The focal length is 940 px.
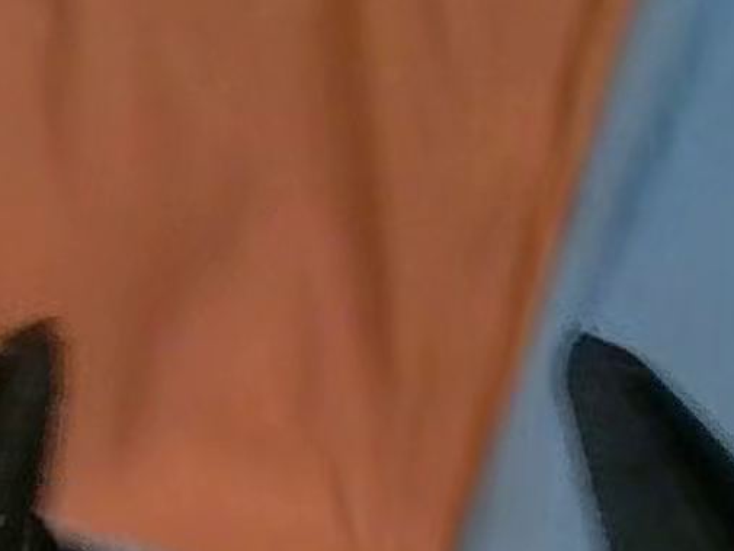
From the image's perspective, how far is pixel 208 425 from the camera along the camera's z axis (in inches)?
9.74

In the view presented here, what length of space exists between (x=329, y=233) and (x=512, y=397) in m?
0.06

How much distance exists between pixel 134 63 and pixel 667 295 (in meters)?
0.14

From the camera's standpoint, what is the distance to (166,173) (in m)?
0.23

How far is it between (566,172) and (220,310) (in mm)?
90

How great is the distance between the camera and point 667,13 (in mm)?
215

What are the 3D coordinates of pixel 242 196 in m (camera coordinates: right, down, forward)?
(-0.031, -0.019, 0.230)

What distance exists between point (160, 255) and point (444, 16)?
0.09 meters

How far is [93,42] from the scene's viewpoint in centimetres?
22.8

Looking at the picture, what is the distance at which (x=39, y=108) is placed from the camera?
23.3 centimetres

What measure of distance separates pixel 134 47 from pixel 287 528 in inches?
5.25

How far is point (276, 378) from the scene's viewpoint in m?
0.24

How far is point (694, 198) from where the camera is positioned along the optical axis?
0.730 ft

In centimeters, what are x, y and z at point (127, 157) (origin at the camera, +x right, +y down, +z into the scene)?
(-6.1, -3.0, 23.3)

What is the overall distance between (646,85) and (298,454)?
12.3 centimetres

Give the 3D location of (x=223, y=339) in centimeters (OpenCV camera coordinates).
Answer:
(-3.8, 1.7, 24.1)

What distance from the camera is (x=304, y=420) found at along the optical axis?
0.808 feet

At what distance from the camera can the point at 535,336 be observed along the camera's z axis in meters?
0.24
